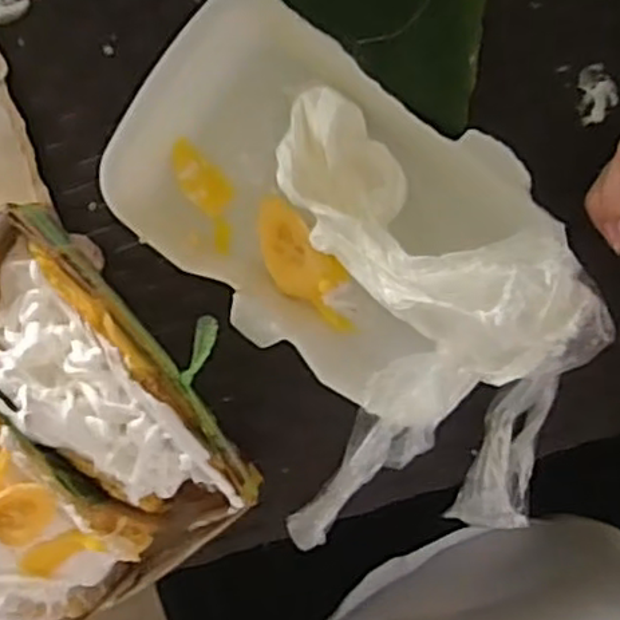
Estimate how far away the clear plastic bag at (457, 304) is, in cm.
33.3
